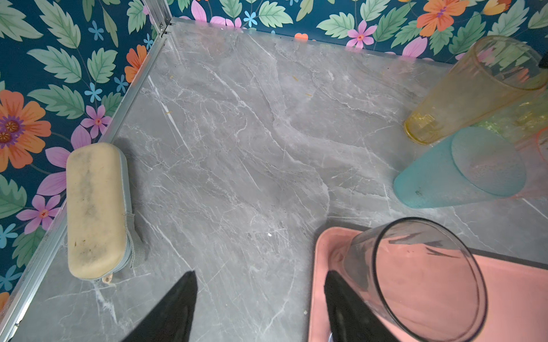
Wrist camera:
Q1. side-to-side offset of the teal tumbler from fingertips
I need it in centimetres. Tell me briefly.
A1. Around 22.6 centimeters right.

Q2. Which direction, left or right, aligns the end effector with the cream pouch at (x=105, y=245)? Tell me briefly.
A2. From what I can see, left.

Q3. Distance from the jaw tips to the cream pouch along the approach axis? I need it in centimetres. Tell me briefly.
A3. Looks like 11.8 centimeters.

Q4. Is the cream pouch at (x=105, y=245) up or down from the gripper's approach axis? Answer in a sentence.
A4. The gripper should go down.

